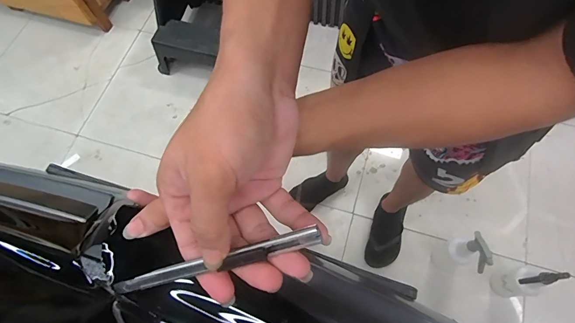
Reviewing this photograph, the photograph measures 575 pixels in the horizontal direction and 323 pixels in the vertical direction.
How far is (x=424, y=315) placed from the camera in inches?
14.40

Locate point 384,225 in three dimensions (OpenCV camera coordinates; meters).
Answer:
(0.348, 0.230, 1.232)

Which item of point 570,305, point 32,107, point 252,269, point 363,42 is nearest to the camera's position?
point 252,269

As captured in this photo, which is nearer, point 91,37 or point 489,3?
point 489,3

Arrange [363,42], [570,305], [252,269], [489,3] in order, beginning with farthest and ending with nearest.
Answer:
[570,305] → [363,42] → [489,3] → [252,269]

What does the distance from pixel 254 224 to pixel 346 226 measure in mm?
1080

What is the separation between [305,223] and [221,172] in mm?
71

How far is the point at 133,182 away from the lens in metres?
1.35

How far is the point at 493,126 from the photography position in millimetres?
276

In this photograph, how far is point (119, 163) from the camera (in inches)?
55.57

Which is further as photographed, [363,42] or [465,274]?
[465,274]

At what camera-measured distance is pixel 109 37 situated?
1713 millimetres

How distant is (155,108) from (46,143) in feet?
1.50

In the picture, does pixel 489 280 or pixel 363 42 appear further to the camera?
pixel 489 280

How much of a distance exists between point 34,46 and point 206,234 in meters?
2.09

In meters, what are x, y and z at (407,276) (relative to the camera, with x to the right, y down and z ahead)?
(0.418, 0.398, 1.196)

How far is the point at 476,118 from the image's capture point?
0.909ft

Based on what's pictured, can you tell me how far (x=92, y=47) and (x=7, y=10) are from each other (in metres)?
0.57

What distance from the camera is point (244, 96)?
193mm

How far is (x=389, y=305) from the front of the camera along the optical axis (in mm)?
380

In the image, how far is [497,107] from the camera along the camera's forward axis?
26.9 cm

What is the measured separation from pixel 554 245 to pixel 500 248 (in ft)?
0.61

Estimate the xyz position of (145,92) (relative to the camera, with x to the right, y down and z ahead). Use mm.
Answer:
(-645, -315, 1567)
